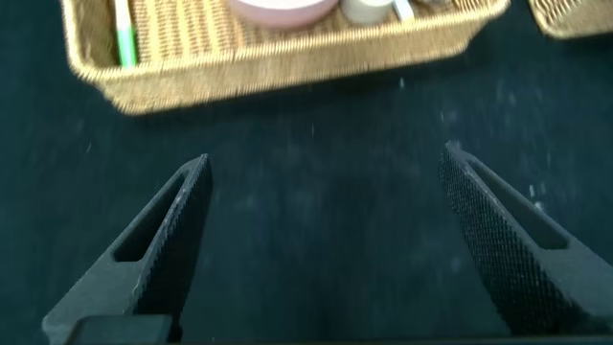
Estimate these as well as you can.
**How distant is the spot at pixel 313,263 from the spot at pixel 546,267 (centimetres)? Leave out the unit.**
23.3

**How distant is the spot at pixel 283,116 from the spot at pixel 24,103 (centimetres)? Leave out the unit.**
26.0

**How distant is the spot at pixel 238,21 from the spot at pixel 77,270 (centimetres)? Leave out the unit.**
29.2

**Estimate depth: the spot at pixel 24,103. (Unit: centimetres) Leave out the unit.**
30.8

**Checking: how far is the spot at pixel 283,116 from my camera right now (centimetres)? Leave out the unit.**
32.3

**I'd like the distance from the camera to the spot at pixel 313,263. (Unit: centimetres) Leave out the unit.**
29.0

